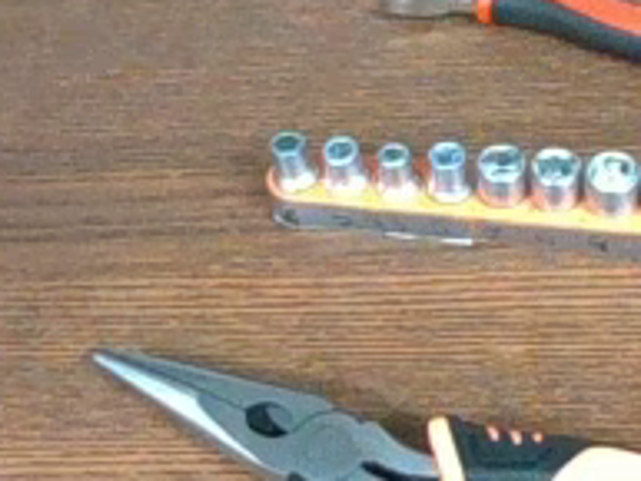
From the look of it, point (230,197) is 28.4 cm from the camera.
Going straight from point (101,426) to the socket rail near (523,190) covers 10.8 cm.
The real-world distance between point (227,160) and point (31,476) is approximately 9.5 cm.
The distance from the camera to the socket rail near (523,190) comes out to 25.1 cm.
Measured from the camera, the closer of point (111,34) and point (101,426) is point (101,426).
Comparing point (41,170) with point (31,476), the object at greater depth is point (41,170).
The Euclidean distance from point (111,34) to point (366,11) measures 7.3 cm.
